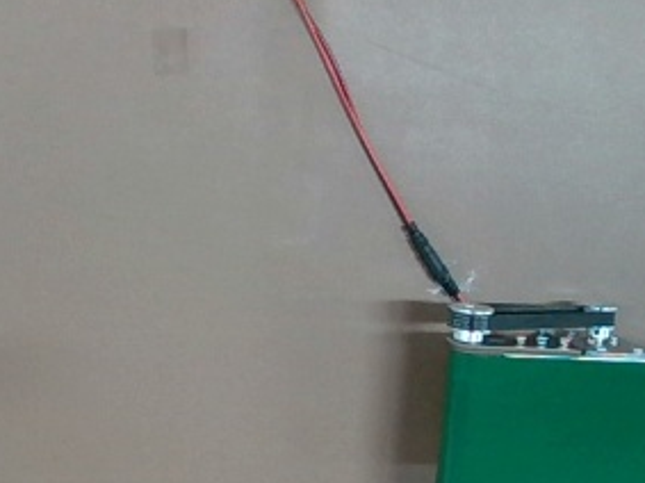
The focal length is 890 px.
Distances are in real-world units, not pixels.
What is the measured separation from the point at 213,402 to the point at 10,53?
0.274 meters

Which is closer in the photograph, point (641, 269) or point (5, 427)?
point (5, 427)

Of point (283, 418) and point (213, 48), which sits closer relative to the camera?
point (213, 48)

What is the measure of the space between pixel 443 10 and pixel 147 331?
29.5 centimetres

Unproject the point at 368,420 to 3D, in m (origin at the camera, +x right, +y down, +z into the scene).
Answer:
(0.030, 0.126, 0.641)

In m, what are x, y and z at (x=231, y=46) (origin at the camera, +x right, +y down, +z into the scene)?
(-0.061, -0.129, 0.581)

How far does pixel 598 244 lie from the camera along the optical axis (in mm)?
658

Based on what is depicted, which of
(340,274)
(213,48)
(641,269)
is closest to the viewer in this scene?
(213,48)

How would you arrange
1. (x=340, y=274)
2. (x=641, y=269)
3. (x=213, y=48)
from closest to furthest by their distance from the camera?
1. (x=213, y=48)
2. (x=340, y=274)
3. (x=641, y=269)

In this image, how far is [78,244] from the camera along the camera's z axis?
0.578 meters

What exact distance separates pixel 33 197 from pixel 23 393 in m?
0.135

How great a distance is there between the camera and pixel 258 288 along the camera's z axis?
610 mm

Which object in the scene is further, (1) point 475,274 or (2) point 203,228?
(1) point 475,274

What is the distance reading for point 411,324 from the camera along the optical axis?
2.091 ft

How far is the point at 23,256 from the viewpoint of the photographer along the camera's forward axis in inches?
22.46

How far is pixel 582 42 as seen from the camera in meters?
0.633

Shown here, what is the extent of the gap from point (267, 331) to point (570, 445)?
206 mm

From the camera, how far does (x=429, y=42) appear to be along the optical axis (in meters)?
0.610

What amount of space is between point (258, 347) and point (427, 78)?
21.6 centimetres

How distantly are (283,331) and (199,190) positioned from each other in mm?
115

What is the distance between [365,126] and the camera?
60.9 cm

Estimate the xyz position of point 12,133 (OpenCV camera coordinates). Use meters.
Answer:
(-0.204, -0.071, 0.557)

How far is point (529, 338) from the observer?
596 millimetres
